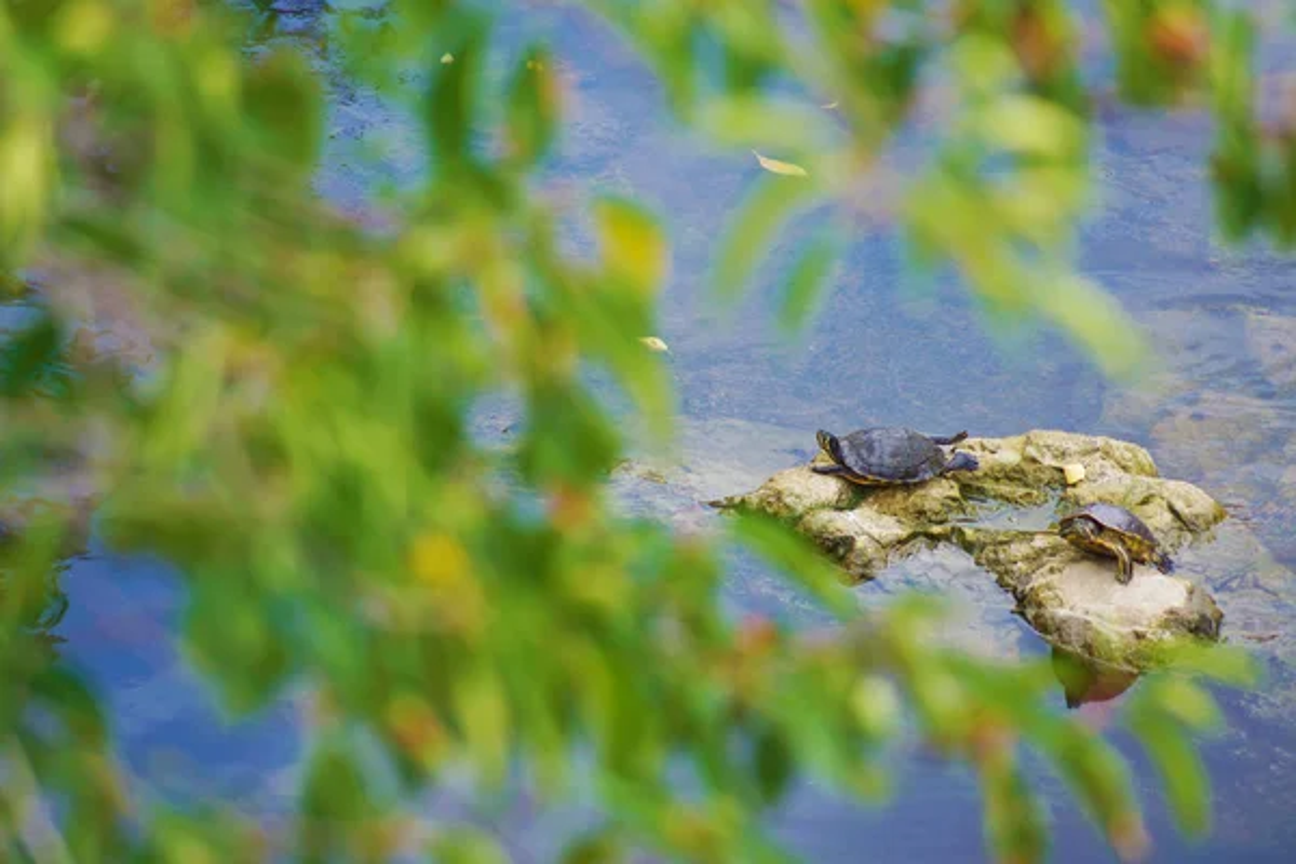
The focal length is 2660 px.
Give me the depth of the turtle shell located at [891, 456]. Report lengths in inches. 167.2
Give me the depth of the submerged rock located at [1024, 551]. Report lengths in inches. 163.0
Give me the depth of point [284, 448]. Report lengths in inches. 45.8
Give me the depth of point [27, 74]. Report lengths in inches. 44.8
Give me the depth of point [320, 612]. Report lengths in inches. 45.4
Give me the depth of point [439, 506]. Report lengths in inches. 46.7
